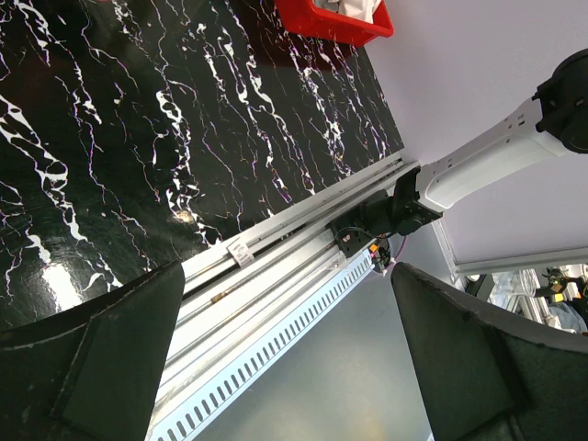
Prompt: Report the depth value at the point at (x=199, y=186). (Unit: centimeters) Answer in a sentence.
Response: The range from the camera to the point at (x=199, y=186) is 45.1 centimeters.

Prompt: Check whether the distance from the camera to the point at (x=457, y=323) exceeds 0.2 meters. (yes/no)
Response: No

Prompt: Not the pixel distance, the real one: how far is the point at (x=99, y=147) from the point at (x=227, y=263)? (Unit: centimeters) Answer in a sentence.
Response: Between the point at (x=99, y=147) and the point at (x=227, y=263), the distance is 19.7 centimeters.

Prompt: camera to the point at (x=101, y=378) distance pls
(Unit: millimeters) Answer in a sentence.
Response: The depth of the point at (x=101, y=378) is 85 millimeters.

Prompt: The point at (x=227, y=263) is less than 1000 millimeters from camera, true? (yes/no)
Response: Yes

